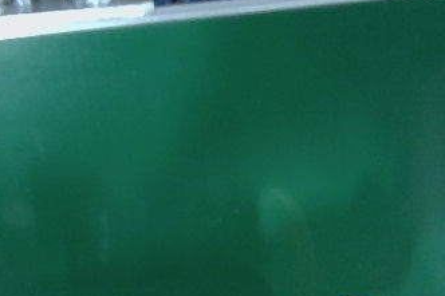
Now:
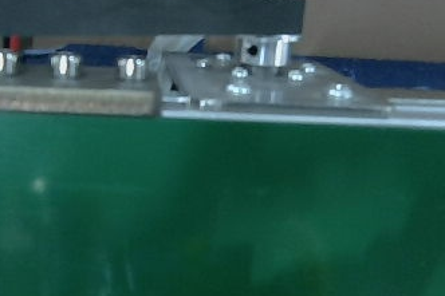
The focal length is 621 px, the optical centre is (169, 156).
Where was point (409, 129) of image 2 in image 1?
[165, 23]
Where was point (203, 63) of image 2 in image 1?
[1, 1]
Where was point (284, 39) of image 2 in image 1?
out of view
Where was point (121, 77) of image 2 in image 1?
out of view
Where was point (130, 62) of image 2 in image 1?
out of view
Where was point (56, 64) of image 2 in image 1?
out of view
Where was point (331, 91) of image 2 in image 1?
out of view
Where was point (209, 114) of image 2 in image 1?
out of view
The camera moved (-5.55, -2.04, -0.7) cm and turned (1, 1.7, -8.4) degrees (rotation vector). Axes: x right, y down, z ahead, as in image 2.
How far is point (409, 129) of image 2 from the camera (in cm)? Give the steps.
In image 1: (165, 23)
Lens distortion: small
Without the rotation = (165, 23) rotated by (-1, -1.7, 8.4) degrees = (165, 34)
Parallax in x = 165 - 409 = -244 px
Pixels from centre = 165 - 169 = -4 px
Depth = (focal length × move right - pixels from centre × move ahead) / parallax = (621 × (-5.55) - (-4) × (-0.7)) / (-244) = (-3446.55 - 2.8) / (-244) = -3449.35 / (-244) = 14.1 cm
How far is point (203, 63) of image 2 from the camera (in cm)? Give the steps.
In image 1: (1, 1)
Lens distortion: small
Without the rotation = (1, 1) rotated by (-1, -1.7, 8.4) degrees = (6, -13)
Parallax in x = 6 - 203 = -197 px
Pixels from centre = 6 - 169 = -163 px
Depth = (focal length × move right - pixels from centre × move ahead) / parallax = (621 × (-5.55) - (-163) × (-0.7)) / (-197) = (-3446.55 - 114.1) / (-197) = -3560.65 / (-197) = 18.1 cm
